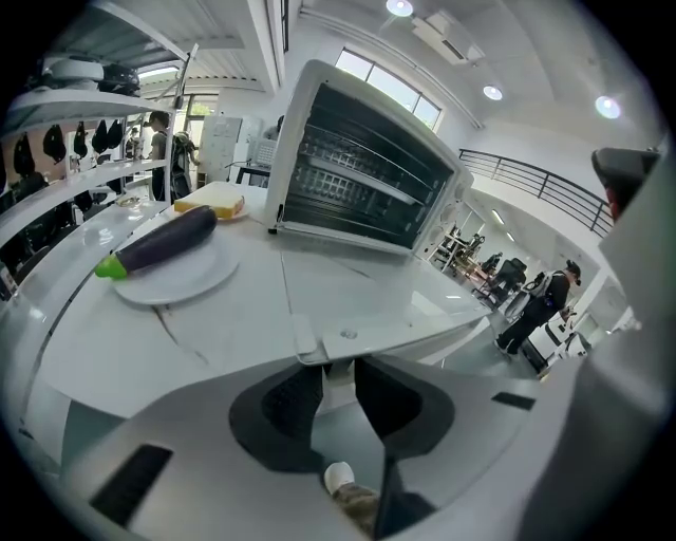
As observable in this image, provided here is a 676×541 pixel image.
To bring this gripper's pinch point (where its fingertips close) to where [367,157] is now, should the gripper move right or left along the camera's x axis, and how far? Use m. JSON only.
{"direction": "right", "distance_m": 0.044}

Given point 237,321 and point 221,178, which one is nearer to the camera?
point 237,321

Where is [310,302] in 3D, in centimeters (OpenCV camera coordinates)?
(-2.7, 3.0, 15.5)

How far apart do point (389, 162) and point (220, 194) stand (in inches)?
13.85

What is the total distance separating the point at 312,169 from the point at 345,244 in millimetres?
159

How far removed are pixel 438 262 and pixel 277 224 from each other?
428.2 centimetres

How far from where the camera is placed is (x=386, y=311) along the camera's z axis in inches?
7.01

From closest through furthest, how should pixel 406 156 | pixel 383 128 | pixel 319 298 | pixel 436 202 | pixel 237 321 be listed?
pixel 237 321
pixel 319 298
pixel 383 128
pixel 406 156
pixel 436 202

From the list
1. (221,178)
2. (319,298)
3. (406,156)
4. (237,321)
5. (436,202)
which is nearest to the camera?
(237,321)

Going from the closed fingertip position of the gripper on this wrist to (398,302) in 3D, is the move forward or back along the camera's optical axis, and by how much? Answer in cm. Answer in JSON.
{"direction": "forward", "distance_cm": 9.2}

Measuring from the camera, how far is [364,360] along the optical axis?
8.7 cm

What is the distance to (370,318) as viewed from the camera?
0.525 ft

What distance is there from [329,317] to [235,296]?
0.095 meters

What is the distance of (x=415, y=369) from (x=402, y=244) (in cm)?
36.6

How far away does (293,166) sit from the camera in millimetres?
194

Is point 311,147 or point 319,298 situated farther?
point 311,147

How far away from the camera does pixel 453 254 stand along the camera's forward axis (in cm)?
298.2

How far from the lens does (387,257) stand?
0.350 meters

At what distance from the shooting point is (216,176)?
301.7 cm

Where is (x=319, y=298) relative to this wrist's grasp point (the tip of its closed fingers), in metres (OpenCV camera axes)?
(-0.026, -0.026, 0.052)

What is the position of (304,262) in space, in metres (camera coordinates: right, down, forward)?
(-0.047, -0.014, 0.227)

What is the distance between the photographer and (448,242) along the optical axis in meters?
3.217

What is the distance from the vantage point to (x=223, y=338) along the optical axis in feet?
0.340

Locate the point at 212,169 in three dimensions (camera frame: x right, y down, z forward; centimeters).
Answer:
(-304.0, -252.2, 288.6)

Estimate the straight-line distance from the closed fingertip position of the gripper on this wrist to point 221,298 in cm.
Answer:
12.3

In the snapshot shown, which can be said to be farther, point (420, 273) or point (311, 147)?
point (420, 273)

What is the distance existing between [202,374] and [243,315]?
6.1 cm
